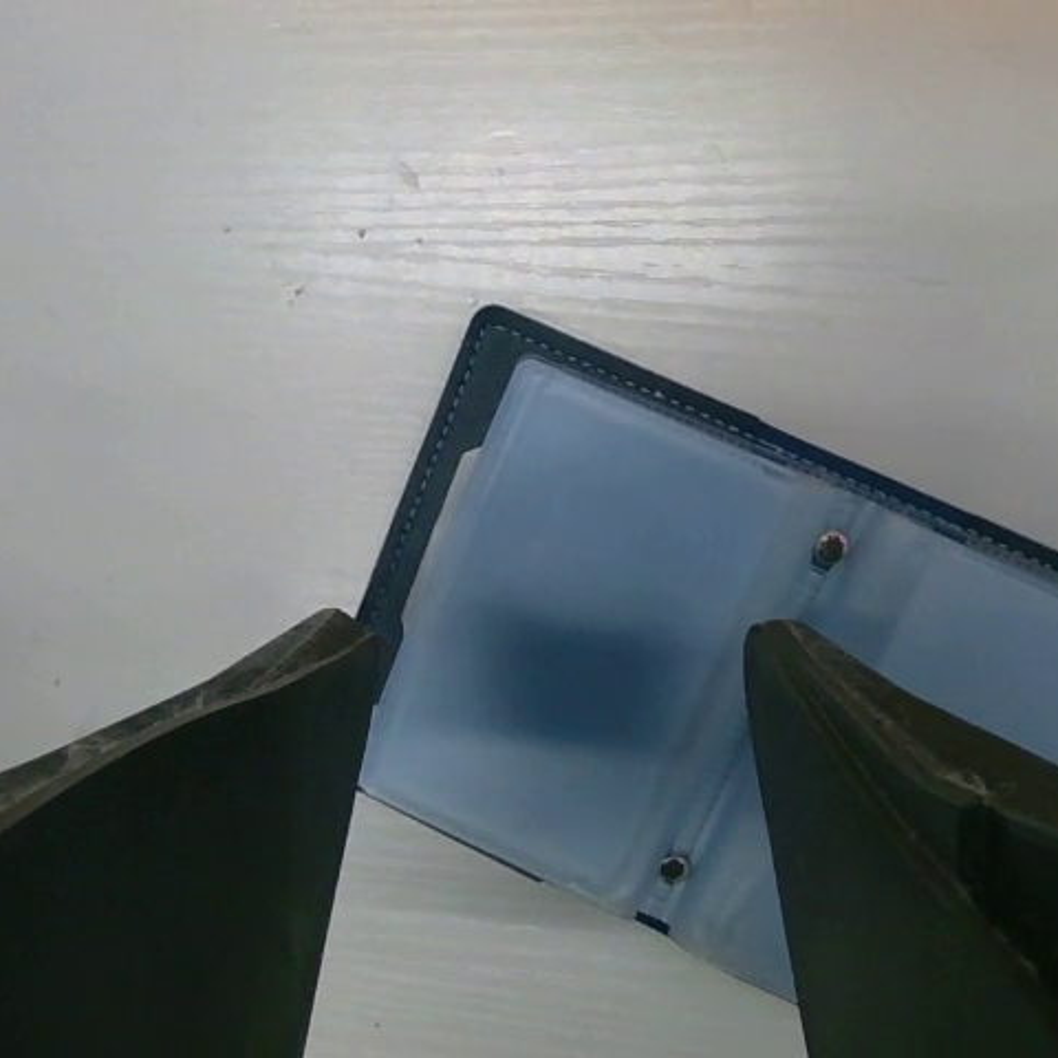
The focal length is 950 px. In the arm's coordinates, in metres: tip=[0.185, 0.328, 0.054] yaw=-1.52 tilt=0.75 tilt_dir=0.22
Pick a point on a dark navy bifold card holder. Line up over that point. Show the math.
Dark navy bifold card holder: pixel (622, 523)
Where the gripper would land: (587, 593)
Gap right in the picture ~ 0.007 m
Gap up in the picture ~ 0.014 m
Picture right, in the arm's axes = (cos(yaw), sin(yaw)) = (cos(-1.52), sin(-1.52)) = (0.051, -0.999)
Picture up, in the arm's axes = (-sin(yaw), cos(yaw)) = (0.999, 0.051)
Move = gap right * picture right + gap up * picture up = 0.007 * (0.051, -0.999) + 0.014 * (0.999, 0.051) = (0.014, -0.006) m
Target = tip + move = (0.185, 0.328) + (0.014, -0.006) = (0.199, 0.322) m
Distance to move = sqrt(0.014**2 + (-0.006)**2) = 0.015 m
Lined up before the move (within 0.02 m)? 0.015 < 0.02, so yes
